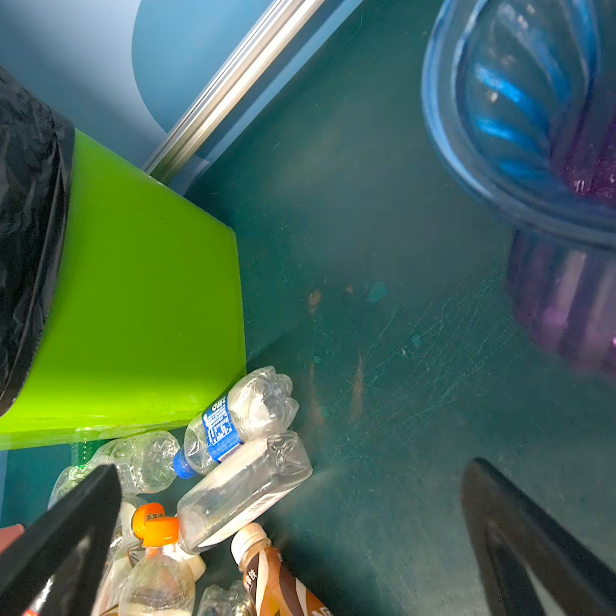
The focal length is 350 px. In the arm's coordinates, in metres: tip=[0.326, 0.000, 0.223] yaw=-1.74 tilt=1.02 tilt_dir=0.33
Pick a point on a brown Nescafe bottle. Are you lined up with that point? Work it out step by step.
Brown Nescafe bottle: at (278, 593)
Where the gripper would land if lowered straight down: (457, 444)
Gap right in the picture: about -0.138 m
Gap up in the picture: about -0.100 m
Picture right, in the arm's axes = (cos(yaw), sin(yaw)) = (cos(-1.74), sin(-1.74)) = (-0.168, -0.986)
Picture up, in the arm's axes = (-sin(yaw), cos(yaw)) = (0.986, -0.168)
Move = gap right * picture right + gap up * picture up = -0.138 * (-0.168, -0.986) + (-0.100) * (0.986, -0.168) = (-0.075, 0.153) m
New position = tip + move = (0.326, 0.000) + (-0.075, 0.153) = (0.251, 0.153) m
Length of the move = sqrt((-0.075)^2 + 0.153^2) = 0.170 m
Lined up (within 0.02 m)? 0.170 >= 0.02, so no
